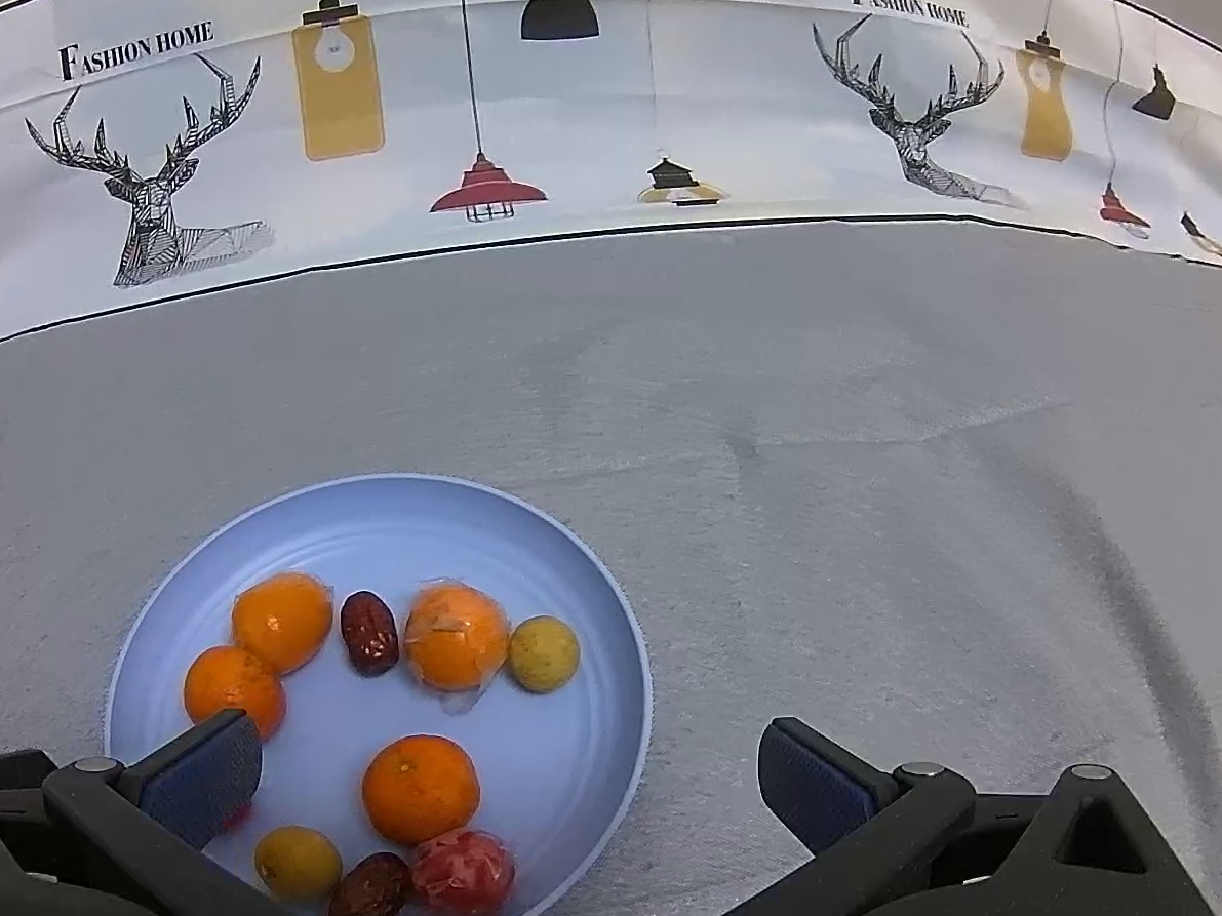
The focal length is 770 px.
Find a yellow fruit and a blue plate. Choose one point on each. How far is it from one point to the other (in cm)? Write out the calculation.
Yellow fruit: pixel (544, 654), depth ≈ 26.3 cm
Blue plate: pixel (560, 760), depth ≈ 25.4 cm
Offset in the image plane ≈ 3.6 cm
Depth offset = 26.3 − 25.4 = 0.9 cm
Distance = √(offset in the image plane² + depth offset²) = √(3.6² + 0.9²) = 3.7 cm
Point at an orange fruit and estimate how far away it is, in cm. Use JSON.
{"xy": [418, 789], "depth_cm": 22.5}
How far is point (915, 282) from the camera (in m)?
0.426
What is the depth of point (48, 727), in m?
0.270
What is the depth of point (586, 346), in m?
0.394
